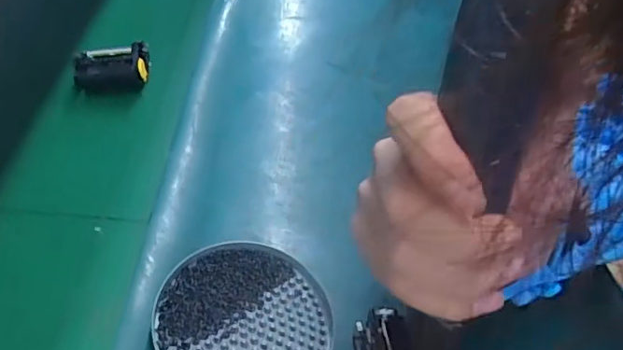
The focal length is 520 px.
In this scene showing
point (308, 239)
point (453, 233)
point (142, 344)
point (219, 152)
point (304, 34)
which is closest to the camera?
point (453, 233)

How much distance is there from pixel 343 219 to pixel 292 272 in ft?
0.24

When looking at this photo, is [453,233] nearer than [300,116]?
Yes

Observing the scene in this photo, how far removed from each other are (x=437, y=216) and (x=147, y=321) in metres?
0.22

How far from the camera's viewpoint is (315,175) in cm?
45.9

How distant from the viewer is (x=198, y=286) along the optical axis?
0.35 metres

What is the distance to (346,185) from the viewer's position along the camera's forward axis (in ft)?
1.51

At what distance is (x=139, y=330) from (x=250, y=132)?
0.22 metres

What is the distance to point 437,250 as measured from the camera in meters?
0.21

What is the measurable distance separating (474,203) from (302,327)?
0.609ft

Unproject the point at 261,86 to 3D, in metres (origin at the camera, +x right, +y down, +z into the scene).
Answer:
(-0.052, -0.091, 0.529)

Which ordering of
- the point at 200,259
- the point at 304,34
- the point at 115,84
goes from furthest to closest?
the point at 304,34
the point at 115,84
the point at 200,259

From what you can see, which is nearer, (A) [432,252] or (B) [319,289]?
(A) [432,252]

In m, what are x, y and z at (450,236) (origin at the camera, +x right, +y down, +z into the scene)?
(0.052, 0.023, 0.209)

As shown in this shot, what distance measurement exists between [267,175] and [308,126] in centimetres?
8.0

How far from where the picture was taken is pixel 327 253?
40.1 cm

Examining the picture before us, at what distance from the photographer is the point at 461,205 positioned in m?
0.20

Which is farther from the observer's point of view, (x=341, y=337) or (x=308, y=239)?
(x=308, y=239)

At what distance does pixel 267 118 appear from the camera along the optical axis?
1.647ft

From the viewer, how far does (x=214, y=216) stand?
1.331ft

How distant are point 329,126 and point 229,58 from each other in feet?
0.44

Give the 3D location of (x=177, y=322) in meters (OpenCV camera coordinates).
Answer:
(-0.087, 0.095, 0.332)

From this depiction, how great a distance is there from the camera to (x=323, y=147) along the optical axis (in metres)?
0.49
